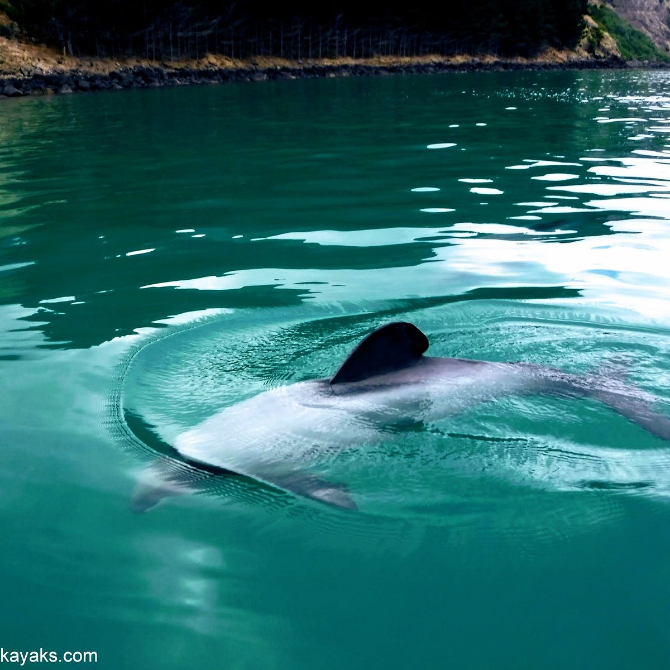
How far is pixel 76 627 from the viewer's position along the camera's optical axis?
3008 millimetres

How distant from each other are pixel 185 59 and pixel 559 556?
5498 centimetres

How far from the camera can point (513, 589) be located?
312cm

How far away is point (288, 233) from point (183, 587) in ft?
19.9

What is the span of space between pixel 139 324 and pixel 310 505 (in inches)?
117

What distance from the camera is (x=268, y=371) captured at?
16.5 feet

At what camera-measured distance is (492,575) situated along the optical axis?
321 centimetres

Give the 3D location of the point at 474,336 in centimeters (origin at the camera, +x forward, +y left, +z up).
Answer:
(567, -106, -1)

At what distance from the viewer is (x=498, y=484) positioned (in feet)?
12.5

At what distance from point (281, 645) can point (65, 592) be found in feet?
3.29

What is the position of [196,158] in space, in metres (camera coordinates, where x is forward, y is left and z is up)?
(14.62, 2.72, 3.45)

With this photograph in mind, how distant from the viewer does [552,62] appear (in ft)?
228

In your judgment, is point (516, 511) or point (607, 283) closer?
point (516, 511)

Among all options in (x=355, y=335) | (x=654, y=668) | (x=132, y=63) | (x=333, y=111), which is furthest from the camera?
(x=132, y=63)

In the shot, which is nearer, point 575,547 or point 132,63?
point 575,547

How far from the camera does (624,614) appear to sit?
2977 millimetres

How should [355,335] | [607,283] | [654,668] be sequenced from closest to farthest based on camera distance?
[654,668] → [355,335] → [607,283]

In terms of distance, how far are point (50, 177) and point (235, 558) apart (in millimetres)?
10999

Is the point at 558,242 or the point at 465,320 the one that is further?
the point at 558,242

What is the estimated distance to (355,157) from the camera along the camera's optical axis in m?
14.4

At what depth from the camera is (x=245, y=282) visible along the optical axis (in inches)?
279

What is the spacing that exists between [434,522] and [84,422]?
7.54 ft

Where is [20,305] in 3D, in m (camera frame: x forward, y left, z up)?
(6.58, 2.77, 0.26)
